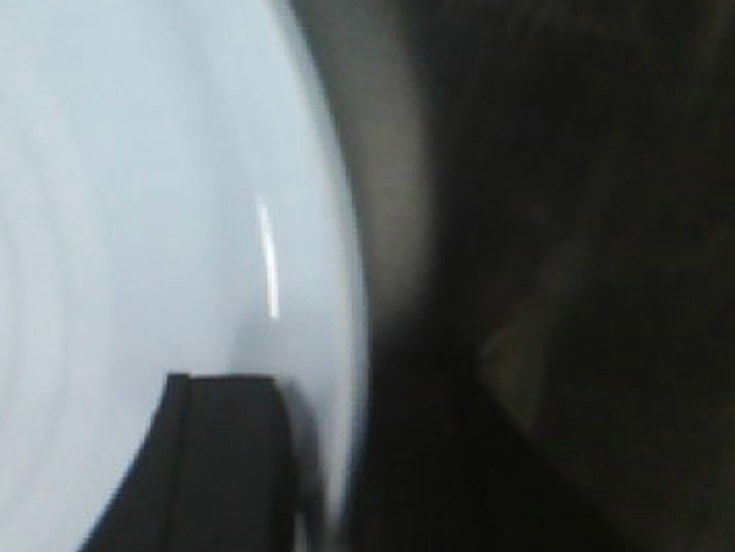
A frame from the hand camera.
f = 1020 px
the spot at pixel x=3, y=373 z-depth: 14.4 cm
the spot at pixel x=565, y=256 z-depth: 12.6 cm
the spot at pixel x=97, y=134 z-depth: 12.1 cm
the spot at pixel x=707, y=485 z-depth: 13.0 cm
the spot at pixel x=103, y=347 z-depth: 14.0 cm
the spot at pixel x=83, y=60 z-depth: 11.7 cm
